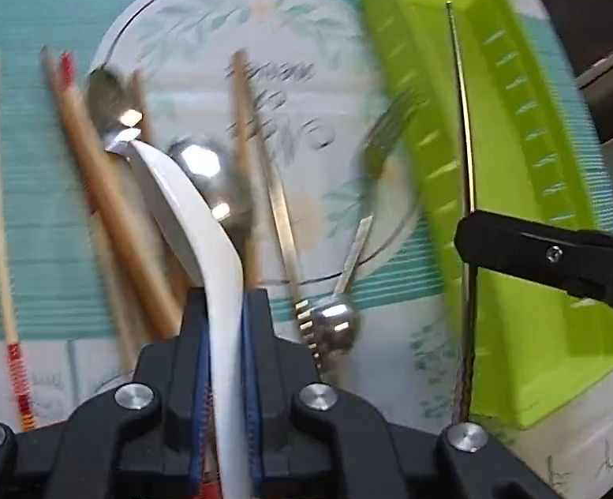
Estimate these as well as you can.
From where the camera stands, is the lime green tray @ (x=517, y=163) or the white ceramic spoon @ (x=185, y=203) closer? The white ceramic spoon
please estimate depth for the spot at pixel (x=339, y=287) Roughly 25.1 cm
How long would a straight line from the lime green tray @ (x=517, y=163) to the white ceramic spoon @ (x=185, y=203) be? Roughly 28.1 cm
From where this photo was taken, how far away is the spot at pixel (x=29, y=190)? Roughly 19.8 cm
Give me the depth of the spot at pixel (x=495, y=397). Roughly 24.0 cm
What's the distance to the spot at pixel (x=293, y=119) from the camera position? Roughly 26.3 cm
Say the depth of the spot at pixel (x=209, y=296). Roughly 11.0 cm
